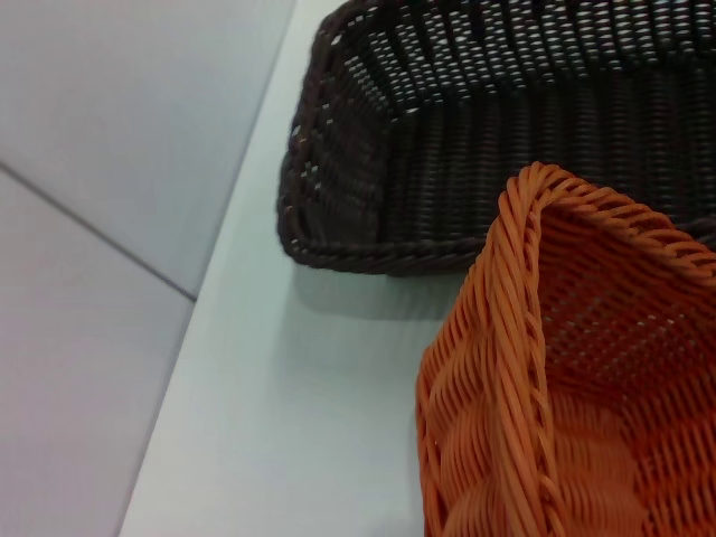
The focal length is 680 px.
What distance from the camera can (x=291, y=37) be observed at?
0.68 m

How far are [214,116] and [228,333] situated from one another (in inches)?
8.01

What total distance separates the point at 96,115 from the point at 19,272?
0.440 feet

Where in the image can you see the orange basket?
[582, 382]

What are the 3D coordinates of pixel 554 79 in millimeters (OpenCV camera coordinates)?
(141, -132, 474)

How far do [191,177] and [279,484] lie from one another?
0.28 meters

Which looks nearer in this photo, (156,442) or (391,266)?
(391,266)

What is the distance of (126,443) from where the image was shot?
521mm

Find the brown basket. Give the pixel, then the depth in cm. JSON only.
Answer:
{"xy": [470, 147], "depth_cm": 48.6}

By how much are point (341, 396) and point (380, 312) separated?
0.07 meters

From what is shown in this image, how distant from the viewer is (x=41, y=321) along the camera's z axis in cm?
45.5

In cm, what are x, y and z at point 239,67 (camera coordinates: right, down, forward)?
(-10.5, -19.4, 65.2)

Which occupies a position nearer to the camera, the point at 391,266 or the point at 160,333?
the point at 391,266

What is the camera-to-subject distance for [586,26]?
0.45 m

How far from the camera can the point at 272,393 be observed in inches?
19.89

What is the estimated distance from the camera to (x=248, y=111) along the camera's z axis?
662 mm

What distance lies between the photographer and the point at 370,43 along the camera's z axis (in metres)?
0.49

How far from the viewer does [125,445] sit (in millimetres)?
520
